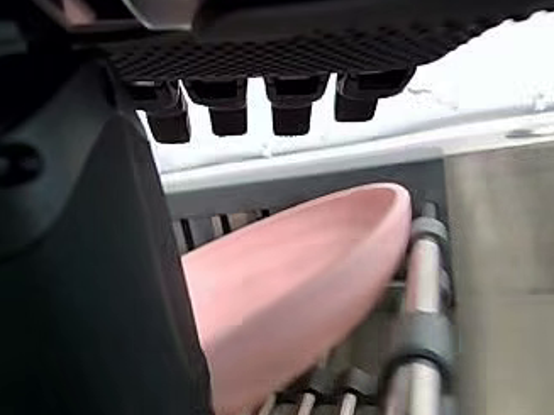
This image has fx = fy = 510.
### Find the difference in distance from the camera, pixel x=254, y=65 versus pixel x=14, y=409. (Unit: cm) Number only.
3.3

### Along the viewing direction, how far away is pixel x=551, y=116 (cm)? Number only.
35.7

### Depth to pixel x=478, y=232, please. (Unit: cm) Number only.
25.2

